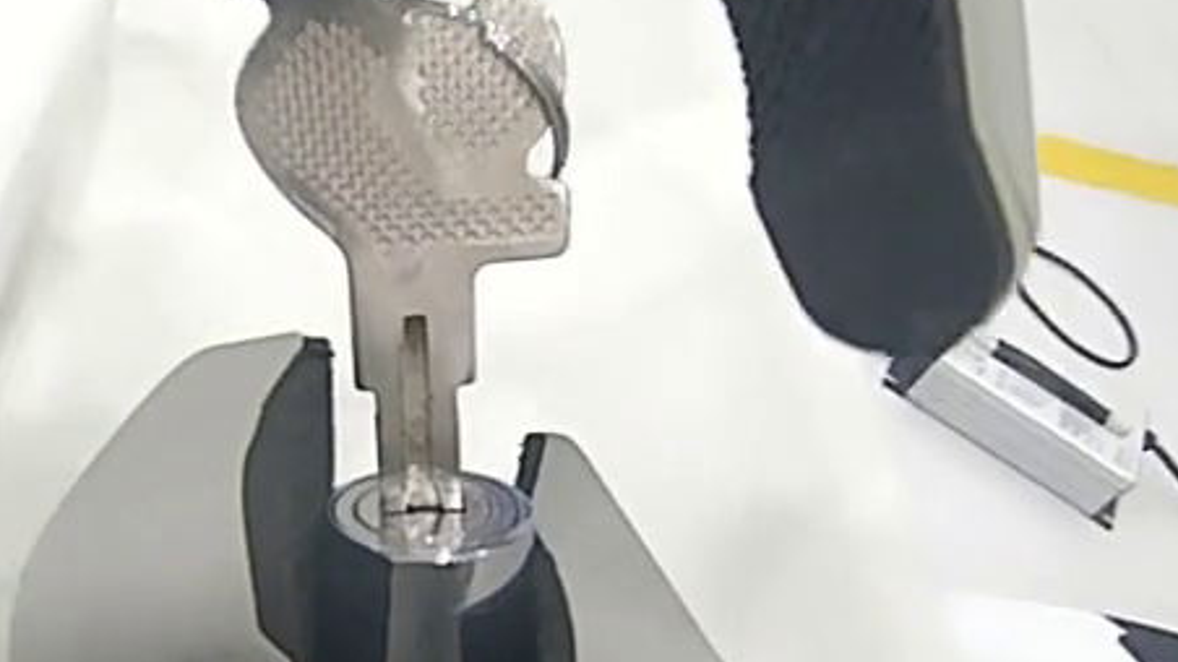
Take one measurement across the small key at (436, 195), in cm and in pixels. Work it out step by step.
Actual size ≈ 2.4 cm
Opposite edges: (300, 210), (562, 182)
Size in the image = √((562 − 300)² + (210 − 182)²) = 263 px
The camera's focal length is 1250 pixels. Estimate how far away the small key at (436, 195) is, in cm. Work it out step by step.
Depth = focal length × actual size / size in the image = 1250 × 2.4 / 263 = 11.4 cm
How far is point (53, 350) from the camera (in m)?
0.31
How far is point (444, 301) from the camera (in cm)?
11.6
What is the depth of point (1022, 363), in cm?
133.0
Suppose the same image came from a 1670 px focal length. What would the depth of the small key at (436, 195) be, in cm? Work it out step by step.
Depth = focal length × actual size / size in the image = 1670 × 2.4 / 263 = 15.2 cm
